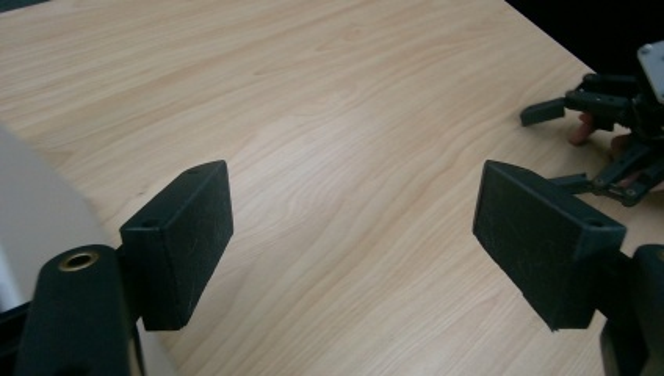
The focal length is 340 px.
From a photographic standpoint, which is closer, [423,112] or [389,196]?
[389,196]

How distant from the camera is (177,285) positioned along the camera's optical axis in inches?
2.95

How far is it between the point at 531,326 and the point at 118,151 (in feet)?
1.196

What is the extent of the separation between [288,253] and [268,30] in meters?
0.255

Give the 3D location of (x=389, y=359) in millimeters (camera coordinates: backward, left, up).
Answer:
(-240, -42, -122)

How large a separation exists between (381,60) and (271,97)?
0.139 m

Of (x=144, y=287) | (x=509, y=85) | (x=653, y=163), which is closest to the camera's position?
(x=144, y=287)

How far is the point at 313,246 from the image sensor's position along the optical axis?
269mm

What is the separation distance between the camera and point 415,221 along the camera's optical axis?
294mm

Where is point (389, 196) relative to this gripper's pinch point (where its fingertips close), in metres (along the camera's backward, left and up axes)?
(-0.189, -0.041, -0.002)

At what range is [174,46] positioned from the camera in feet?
1.122

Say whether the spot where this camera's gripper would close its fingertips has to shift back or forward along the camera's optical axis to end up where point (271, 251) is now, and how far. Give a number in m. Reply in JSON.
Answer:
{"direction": "forward", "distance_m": 0.149}

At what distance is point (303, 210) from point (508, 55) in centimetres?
34.3

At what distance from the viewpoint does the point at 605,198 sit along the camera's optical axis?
342 millimetres

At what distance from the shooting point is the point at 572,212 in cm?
7.4

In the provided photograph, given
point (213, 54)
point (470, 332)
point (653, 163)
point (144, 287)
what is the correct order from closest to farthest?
point (144, 287) → point (470, 332) → point (653, 163) → point (213, 54)

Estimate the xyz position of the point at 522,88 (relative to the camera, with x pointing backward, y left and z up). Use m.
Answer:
(-0.402, -0.229, 0.118)

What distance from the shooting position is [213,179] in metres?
0.095

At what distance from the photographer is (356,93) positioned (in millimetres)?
353

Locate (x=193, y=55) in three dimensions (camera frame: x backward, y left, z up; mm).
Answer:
(-340, 138, 133)

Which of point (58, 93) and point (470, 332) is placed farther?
point (58, 93)

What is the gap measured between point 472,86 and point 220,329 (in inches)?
14.09

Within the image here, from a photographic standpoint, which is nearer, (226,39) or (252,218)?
(252,218)

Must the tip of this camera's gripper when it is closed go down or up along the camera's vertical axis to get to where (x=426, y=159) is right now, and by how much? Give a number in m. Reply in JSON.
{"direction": "up", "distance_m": 0.034}

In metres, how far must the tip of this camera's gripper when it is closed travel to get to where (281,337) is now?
0.163

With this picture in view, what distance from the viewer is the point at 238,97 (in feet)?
1.064

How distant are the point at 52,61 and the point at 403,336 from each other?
1.268ft
